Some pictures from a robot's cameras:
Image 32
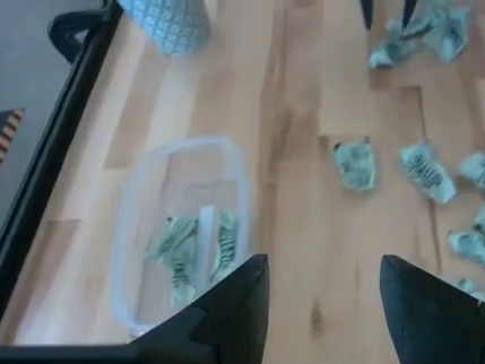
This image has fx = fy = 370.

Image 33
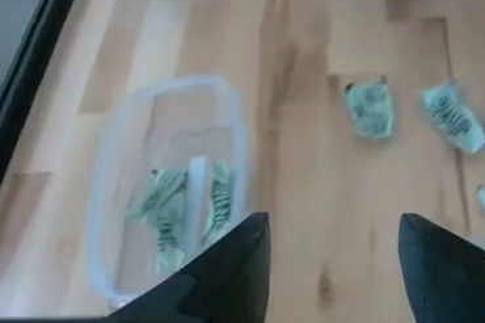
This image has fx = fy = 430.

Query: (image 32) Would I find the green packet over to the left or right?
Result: right
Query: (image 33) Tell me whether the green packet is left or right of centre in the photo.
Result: right
